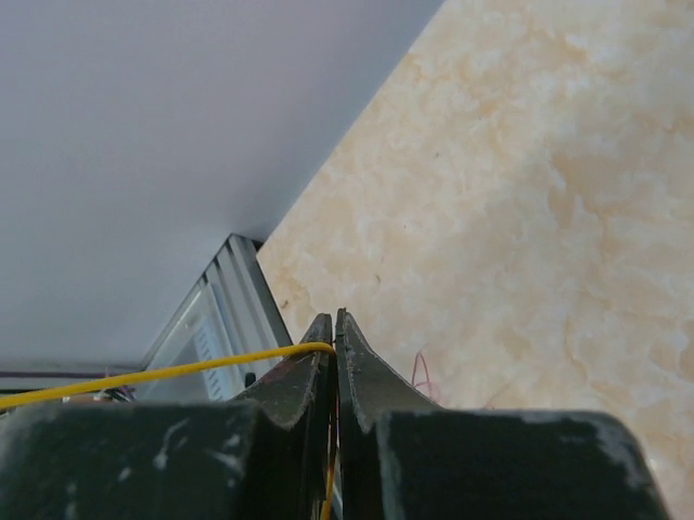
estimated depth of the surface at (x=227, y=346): 0.48 m.
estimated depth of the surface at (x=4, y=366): 0.52 m.
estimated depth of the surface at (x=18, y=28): 0.30 m.
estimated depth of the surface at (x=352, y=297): 0.37 m.
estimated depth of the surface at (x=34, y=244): 0.43 m.
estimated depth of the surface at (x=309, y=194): 0.44 m.
